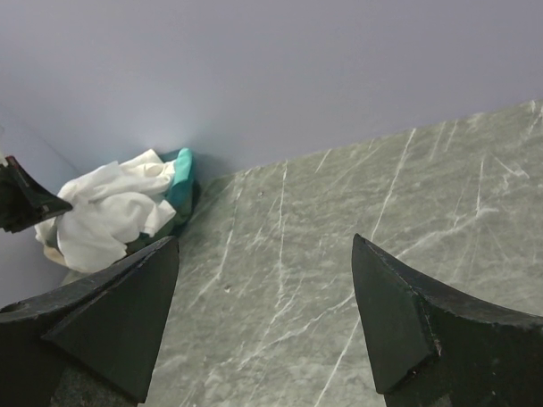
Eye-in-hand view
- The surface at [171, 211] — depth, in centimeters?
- Depth: 61.6 centimeters.
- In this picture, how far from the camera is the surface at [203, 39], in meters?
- Approximately 0.563 meters.
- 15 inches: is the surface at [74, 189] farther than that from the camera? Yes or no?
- yes
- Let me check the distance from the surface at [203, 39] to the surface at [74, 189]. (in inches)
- Close to 12.9 inches.
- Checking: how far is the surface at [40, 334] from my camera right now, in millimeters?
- It's 64 millimeters away.
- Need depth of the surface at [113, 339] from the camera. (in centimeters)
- It's roughly 9.2 centimeters from the lens.
